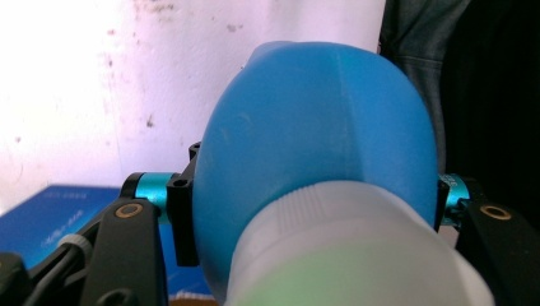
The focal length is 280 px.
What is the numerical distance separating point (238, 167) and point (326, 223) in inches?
1.27

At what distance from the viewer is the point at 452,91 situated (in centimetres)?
36.7

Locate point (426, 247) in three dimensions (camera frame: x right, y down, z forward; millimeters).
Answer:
(31, 19, 55)

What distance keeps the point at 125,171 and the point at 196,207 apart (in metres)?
0.297

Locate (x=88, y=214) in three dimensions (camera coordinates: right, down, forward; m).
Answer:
(-0.193, 0.066, 0.292)

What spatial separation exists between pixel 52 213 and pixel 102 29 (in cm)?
20.0

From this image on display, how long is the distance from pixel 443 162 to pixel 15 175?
0.574 metres

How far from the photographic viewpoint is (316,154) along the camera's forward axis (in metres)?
0.077

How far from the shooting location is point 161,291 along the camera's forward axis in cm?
6.0

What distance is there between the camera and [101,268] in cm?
6.3

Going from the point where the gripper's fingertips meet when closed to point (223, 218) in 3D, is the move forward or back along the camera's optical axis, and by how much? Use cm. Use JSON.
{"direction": "back", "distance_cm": 3.1}

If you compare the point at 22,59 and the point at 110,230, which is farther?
the point at 22,59

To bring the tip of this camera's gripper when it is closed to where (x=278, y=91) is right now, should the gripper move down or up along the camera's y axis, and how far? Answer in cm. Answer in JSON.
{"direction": "up", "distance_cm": 2.6}

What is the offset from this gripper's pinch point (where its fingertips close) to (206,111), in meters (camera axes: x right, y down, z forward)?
(-0.084, -0.056, 0.211)

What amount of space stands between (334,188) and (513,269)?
0.045m

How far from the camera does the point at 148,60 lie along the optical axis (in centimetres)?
30.0

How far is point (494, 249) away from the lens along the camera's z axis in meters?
0.071

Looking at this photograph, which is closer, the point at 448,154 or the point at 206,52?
the point at 206,52

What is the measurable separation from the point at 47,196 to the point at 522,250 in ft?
1.331

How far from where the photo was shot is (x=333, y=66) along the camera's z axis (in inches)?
3.33

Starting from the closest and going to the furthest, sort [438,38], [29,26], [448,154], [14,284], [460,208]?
[14,284]
[460,208]
[29,26]
[438,38]
[448,154]

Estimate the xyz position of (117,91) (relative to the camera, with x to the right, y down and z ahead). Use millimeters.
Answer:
(-172, -70, 309)

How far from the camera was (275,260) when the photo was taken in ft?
0.183

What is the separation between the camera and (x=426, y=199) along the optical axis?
85 mm

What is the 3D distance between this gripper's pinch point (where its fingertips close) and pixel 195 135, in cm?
24.3

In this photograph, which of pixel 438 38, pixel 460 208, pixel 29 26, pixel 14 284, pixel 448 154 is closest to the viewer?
pixel 14 284

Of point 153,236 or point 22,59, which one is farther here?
point 22,59
